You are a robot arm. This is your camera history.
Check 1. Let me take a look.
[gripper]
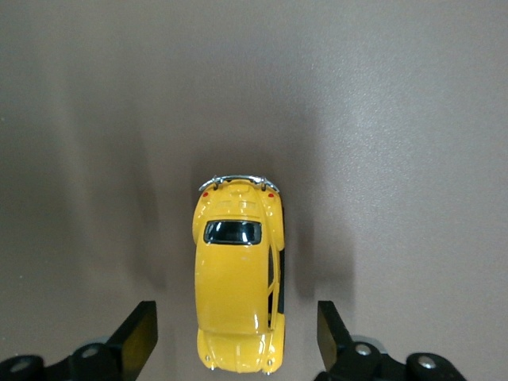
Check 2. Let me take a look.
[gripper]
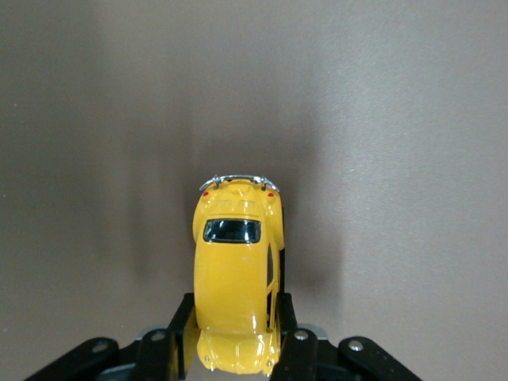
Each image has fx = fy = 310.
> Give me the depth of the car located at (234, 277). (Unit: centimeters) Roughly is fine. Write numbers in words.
fourteen centimetres
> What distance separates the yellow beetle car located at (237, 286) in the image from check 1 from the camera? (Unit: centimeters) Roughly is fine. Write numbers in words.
fourteen centimetres
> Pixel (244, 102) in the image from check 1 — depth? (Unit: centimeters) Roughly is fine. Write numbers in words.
sixteen centimetres
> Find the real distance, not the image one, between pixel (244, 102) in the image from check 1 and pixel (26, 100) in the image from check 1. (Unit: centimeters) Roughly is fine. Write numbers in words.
twelve centimetres
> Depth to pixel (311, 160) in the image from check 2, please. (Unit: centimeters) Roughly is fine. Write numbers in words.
sixteen centimetres
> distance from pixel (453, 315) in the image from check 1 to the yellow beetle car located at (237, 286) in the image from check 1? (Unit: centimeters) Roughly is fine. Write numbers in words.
twelve centimetres
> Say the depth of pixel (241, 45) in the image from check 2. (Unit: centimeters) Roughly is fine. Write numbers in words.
sixteen centimetres
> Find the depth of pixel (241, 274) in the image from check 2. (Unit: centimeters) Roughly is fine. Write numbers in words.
fourteen centimetres
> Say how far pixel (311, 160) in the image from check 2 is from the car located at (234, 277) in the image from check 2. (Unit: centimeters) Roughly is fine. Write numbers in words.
seven centimetres
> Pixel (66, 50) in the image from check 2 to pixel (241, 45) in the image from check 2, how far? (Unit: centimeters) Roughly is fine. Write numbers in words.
ten centimetres
